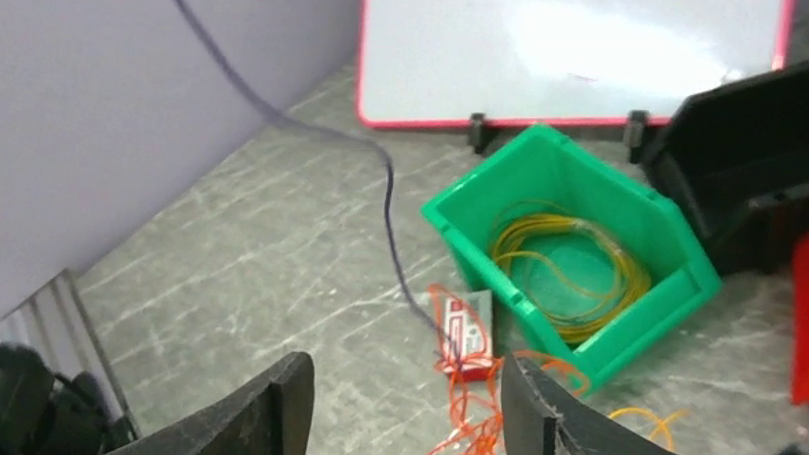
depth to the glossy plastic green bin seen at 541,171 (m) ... 0.481
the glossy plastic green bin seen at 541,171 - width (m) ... 0.125
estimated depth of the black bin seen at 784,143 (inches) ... 18.1
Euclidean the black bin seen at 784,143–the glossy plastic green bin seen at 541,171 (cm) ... 18.8
